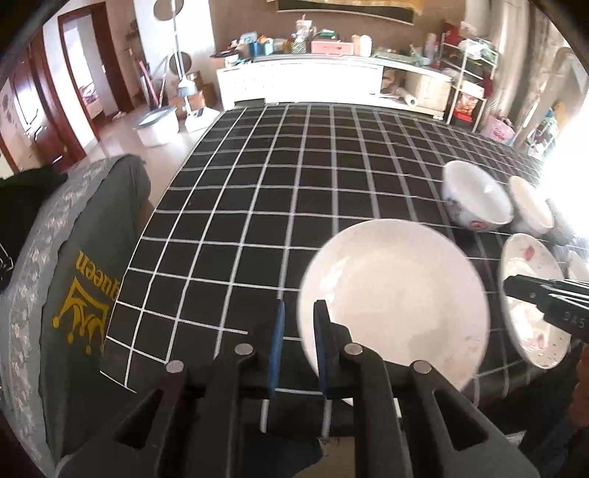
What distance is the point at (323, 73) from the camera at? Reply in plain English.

About 1177 mm from the camera.

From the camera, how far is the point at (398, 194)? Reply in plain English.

The depth is 275 mm.

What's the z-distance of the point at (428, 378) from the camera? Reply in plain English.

58 mm from the camera.

